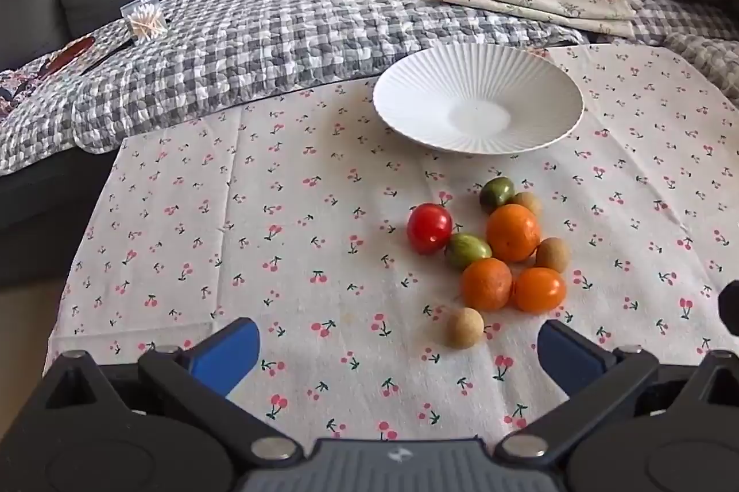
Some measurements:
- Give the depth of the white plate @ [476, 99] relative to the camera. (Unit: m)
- 0.47m
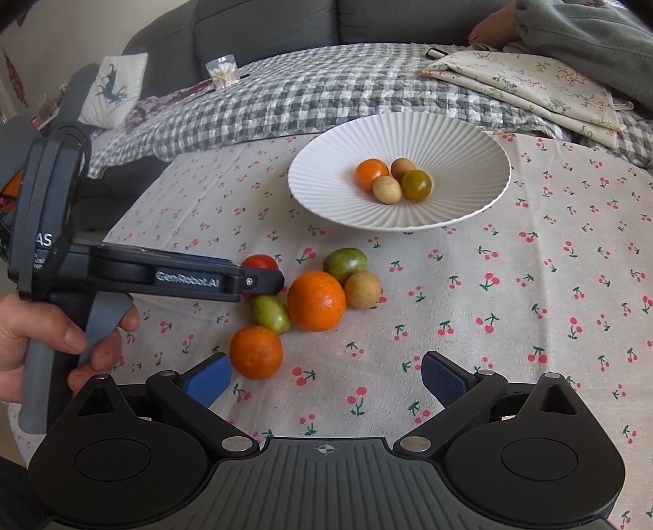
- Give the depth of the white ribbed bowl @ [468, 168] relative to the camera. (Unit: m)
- 0.26m
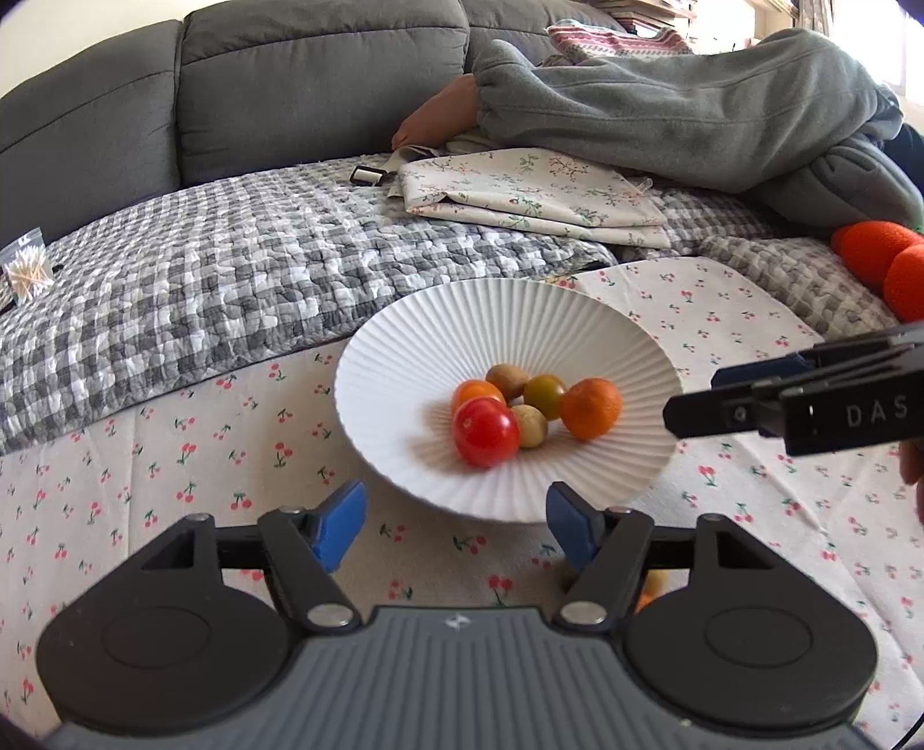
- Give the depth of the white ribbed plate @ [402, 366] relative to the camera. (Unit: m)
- 0.28m
